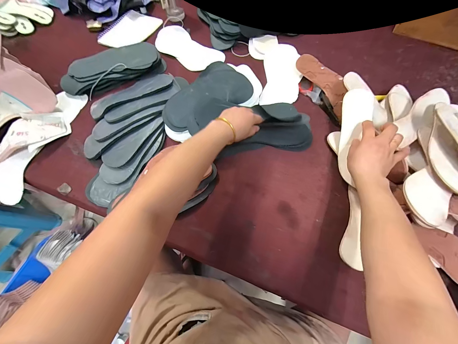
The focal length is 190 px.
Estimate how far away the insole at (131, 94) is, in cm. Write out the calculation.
Edge pixels: (90, 113), (171, 75)
Physical size ≈ 25.9 cm
Size in the image = sqrt((171 - 90)^2 + (113 - 75)^2) = 89 px
Depth = focal length * physical size / size in the image = 190 * 25.9 / 89 = 55.3 cm
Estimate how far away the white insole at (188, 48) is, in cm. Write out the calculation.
Edge pixels: (166, 26), (224, 61)
Physical size ≈ 23.2 cm
Size in the image = sqrt((224 - 166)^2 + (61 - 26)^2) = 68 px
Depth = focal length * physical size / size in the image = 190 * 23.2 / 68 = 64.8 cm
